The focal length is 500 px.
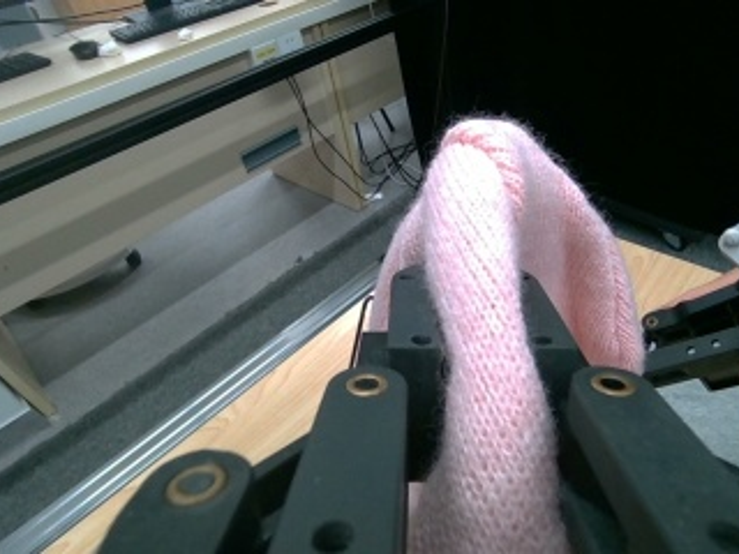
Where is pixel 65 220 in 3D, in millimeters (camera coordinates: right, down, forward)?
(-738, -138, 1273)

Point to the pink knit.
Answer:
[509,197]

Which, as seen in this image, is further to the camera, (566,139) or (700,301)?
(566,139)

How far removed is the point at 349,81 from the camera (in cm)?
168.7

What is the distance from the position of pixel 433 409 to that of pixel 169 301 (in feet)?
5.734

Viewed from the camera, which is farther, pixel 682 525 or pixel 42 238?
pixel 42 238

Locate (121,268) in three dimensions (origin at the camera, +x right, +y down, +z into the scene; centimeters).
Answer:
(-90.0, -3.0, 189.1)

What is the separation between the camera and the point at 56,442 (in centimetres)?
134.3

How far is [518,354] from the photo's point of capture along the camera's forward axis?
0.079 metres

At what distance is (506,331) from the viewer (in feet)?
0.266

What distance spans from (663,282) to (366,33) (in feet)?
3.267

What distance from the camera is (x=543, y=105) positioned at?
1.421 m

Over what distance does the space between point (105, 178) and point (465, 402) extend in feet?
4.644

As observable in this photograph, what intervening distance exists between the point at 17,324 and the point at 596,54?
1.967 meters

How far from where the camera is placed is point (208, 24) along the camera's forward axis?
1.404 m

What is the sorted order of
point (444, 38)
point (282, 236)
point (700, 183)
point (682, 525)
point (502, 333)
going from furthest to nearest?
1. point (282, 236)
2. point (444, 38)
3. point (700, 183)
4. point (502, 333)
5. point (682, 525)

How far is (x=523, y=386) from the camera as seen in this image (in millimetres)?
77

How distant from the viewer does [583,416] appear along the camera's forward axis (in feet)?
0.214
